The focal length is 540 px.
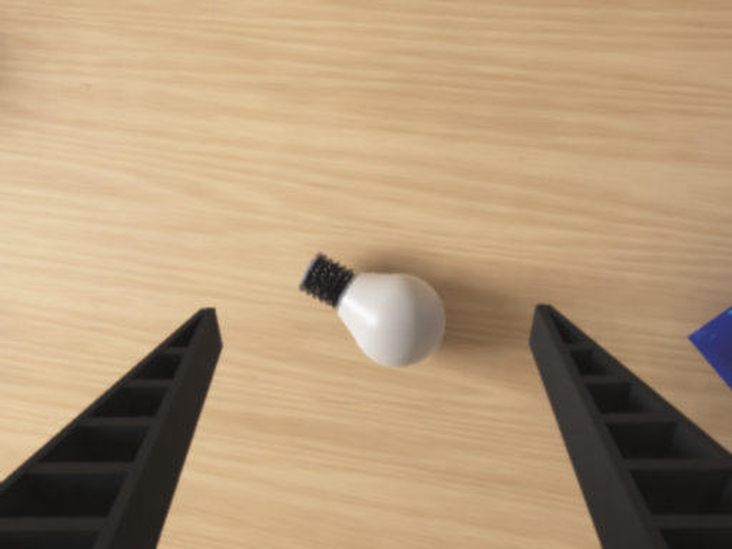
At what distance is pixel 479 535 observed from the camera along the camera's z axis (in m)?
0.179

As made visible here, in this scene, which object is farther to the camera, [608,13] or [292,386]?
[292,386]

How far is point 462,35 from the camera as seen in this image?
16.1cm

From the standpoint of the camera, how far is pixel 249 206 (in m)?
0.178

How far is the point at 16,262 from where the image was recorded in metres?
0.195

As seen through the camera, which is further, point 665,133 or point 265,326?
point 265,326

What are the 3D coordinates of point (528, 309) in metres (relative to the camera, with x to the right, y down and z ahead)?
(0.051, 0.011, 0.168)

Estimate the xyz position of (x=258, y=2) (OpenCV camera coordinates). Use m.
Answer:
(-0.034, -0.086, 0.170)

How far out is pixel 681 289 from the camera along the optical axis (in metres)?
0.160

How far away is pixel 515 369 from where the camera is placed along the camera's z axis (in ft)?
0.559

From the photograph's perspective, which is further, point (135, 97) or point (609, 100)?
point (135, 97)

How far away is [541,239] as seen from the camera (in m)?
0.165

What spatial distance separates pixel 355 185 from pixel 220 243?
0.050m

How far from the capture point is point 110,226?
7.37 inches

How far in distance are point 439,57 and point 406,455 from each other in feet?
0.418

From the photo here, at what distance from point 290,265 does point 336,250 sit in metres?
0.016

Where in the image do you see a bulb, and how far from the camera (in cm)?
[379,310], 14.8 cm

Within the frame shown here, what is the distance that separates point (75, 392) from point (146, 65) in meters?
0.119
